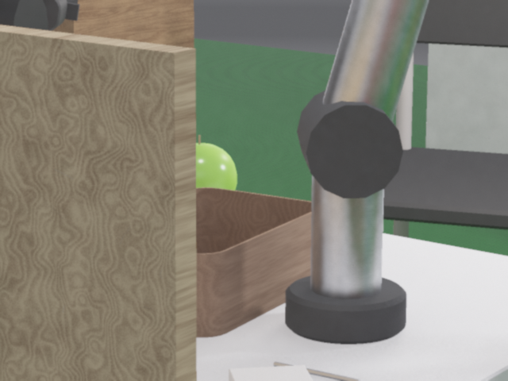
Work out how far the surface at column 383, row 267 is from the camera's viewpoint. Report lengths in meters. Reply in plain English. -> Around 1.72m.
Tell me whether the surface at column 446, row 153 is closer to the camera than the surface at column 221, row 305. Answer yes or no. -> no
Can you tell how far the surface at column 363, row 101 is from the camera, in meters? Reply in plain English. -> 1.46m from the camera.
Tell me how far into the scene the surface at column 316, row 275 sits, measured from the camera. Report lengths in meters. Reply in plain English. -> Roughly 1.52m from the viewpoint.
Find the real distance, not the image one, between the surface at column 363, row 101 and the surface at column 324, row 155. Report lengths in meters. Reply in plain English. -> The distance is about 0.06m.
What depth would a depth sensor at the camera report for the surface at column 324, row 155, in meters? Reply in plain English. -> It's 1.46m away.
